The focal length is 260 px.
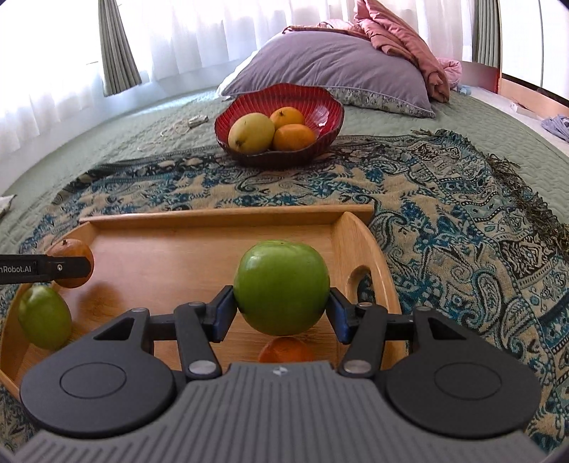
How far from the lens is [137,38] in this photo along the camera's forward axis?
3.726 feet

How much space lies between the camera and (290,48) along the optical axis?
719mm

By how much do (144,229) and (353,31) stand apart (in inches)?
36.52

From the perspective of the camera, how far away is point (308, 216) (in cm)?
25.4

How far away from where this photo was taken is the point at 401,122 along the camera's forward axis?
540 mm

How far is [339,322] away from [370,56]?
79.0 centimetres

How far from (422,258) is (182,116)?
2.824 ft

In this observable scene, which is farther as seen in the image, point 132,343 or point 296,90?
point 296,90

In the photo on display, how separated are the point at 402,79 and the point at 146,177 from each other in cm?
67.2

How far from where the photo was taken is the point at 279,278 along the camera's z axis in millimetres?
118

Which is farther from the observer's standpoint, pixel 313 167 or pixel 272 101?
pixel 272 101

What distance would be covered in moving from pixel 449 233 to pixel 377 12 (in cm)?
93.4

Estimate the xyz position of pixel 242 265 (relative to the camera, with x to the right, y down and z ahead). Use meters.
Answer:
(-0.019, 0.019, 0.128)

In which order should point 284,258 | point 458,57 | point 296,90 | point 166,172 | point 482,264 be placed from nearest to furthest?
point 284,258 → point 482,264 → point 166,172 → point 296,90 → point 458,57

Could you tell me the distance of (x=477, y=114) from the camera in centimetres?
59.7

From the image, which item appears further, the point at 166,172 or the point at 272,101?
the point at 272,101

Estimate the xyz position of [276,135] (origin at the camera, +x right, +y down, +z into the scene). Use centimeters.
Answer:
(-0.8, -14.0, 39.2)

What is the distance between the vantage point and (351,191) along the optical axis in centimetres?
30.4

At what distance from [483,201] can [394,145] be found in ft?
0.64

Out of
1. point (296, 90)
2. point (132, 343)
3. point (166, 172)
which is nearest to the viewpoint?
point (132, 343)

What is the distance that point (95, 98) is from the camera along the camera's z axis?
116.0 centimetres

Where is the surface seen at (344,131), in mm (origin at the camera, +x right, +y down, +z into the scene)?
(126, -190, 494)

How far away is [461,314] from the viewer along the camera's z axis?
6.26 inches
